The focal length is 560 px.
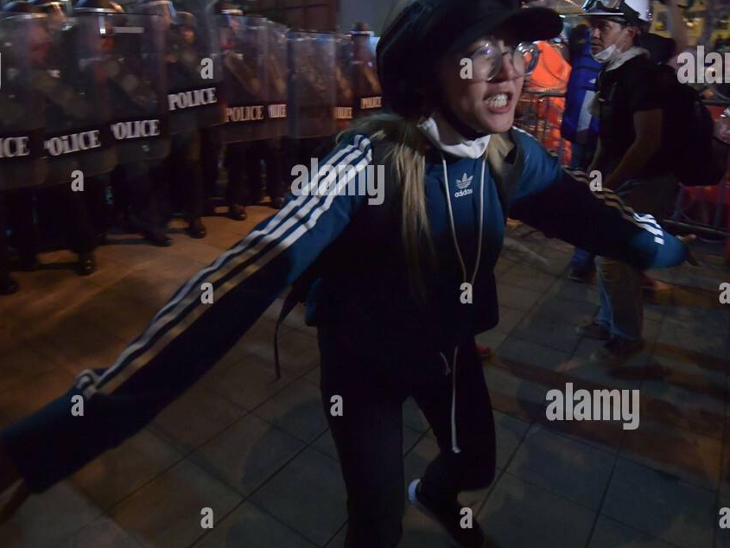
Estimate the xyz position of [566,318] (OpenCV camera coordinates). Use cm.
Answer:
(160, 34, 465)

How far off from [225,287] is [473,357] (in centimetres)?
106

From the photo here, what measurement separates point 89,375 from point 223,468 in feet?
6.06

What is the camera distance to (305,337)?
4.31 metres

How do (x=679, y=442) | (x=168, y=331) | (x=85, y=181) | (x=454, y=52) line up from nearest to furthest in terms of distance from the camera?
1. (x=168, y=331)
2. (x=454, y=52)
3. (x=679, y=442)
4. (x=85, y=181)

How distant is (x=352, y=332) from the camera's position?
1.73 m

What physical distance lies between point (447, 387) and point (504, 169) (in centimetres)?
75

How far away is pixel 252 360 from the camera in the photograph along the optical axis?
12.8 ft

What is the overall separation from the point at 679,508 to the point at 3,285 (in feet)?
16.6

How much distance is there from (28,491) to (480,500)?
2108 mm

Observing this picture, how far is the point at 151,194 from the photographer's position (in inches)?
238

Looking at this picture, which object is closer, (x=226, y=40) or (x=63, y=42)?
(x=63, y=42)

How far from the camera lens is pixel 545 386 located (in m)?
3.74

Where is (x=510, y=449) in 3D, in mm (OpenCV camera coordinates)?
(761, 919, 3131)

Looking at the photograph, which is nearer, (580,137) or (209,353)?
(209,353)

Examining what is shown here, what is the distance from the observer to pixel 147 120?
5.66 m

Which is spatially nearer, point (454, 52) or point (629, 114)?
point (454, 52)

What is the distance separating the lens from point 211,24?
20.2 ft

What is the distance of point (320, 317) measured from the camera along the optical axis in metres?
1.78

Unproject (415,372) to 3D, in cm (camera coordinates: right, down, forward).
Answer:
(15, 30, 176)

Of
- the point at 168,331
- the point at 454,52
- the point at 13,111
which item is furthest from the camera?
the point at 13,111

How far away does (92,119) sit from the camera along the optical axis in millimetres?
5213

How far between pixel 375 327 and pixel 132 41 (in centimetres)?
513
